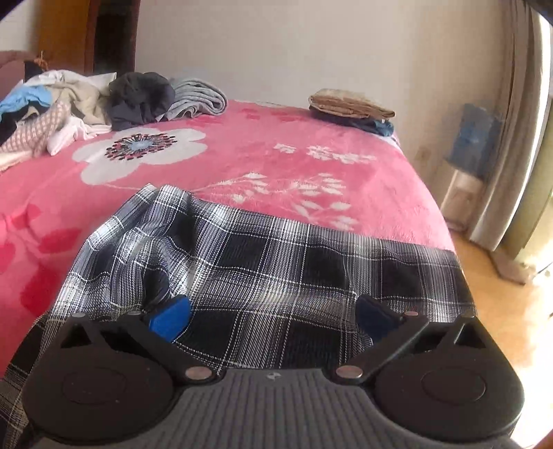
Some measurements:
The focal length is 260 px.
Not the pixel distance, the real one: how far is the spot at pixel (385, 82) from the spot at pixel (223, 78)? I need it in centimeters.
about 101.1 centimeters
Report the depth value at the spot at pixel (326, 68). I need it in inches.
about 49.4 inches
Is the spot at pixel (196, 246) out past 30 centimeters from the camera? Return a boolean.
false
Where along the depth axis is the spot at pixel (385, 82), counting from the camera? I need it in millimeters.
about 1204 millimeters
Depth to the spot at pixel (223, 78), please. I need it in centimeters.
about 142.6 centimeters
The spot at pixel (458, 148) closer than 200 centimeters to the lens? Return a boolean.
true
